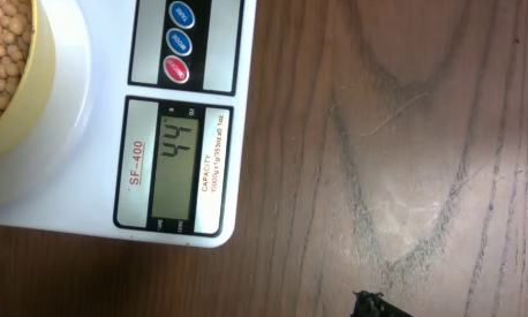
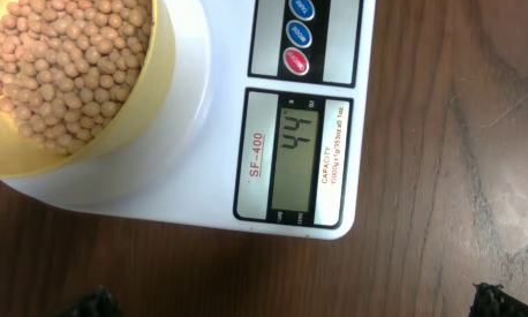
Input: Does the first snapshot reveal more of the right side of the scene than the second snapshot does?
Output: yes
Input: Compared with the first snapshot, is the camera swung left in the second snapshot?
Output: yes
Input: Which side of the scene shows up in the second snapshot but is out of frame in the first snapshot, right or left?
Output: left
